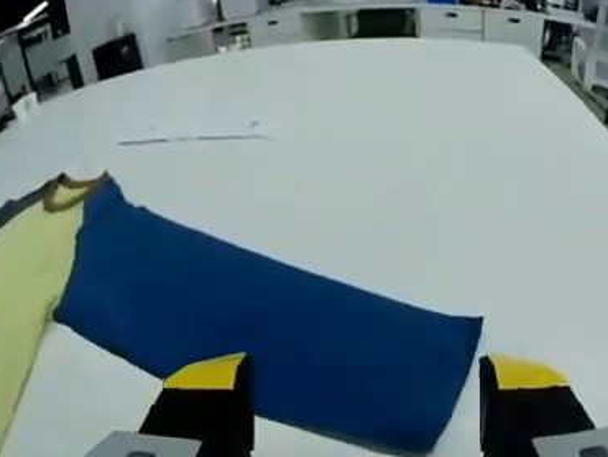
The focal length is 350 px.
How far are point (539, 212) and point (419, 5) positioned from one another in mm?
2077

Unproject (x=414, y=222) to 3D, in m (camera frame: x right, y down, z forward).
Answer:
(0.082, -0.004, 0.250)

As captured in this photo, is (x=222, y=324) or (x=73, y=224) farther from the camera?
(x=73, y=224)

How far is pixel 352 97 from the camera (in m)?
0.476

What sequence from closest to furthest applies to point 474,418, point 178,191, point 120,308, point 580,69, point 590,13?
point 474,418 → point 120,308 → point 178,191 → point 580,69 → point 590,13

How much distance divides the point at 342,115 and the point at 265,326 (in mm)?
312

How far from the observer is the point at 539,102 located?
15.32 inches

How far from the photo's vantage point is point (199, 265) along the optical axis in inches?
10.04

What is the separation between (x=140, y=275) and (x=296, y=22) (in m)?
2.269

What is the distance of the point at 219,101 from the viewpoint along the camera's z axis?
0.576 meters

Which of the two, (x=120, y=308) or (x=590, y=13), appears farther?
(x=590, y=13)

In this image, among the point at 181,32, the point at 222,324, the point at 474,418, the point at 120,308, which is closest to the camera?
the point at 474,418

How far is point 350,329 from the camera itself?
0.190 m

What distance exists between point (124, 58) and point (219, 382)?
3.018 meters

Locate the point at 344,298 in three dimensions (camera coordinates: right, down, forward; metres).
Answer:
(0.024, 0.043, 0.208)

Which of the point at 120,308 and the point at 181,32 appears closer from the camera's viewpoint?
the point at 120,308

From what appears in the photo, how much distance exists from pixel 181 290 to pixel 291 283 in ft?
0.271

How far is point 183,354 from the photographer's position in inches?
7.73

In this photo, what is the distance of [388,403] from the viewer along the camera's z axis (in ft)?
0.496

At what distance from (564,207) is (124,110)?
81.4 cm

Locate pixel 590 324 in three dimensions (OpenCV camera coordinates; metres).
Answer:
(0.164, 0.061, 0.147)

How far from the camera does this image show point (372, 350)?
0.176m

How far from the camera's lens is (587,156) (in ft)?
0.888
